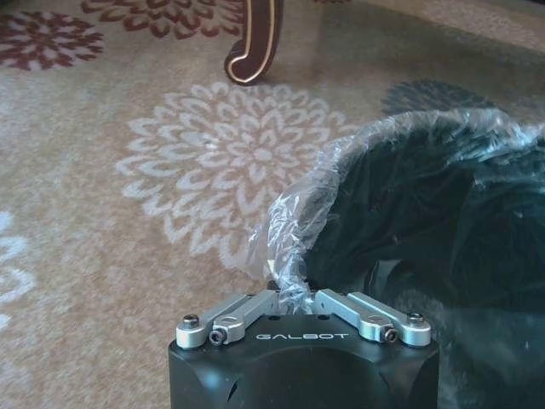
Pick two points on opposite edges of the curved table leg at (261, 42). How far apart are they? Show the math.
Actual span ~ 6.5 cm
Endpoints: (243, 36), (276, 47)
Span in the image = sqrt((276 - 243)**2 + (47 - 36)**2) = 35 px
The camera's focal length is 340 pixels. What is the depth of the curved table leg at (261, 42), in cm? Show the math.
Depth = focal length * actual span / span in the image = 340 * 6.5 / 35 = 63.1 cm
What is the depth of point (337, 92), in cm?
74.3
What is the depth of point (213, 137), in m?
0.583
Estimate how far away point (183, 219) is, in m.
0.471
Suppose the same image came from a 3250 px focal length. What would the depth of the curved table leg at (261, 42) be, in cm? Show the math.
Depth = focal length * actual span / span in the image = 3250 * 6.5 / 35 = 603.6 cm
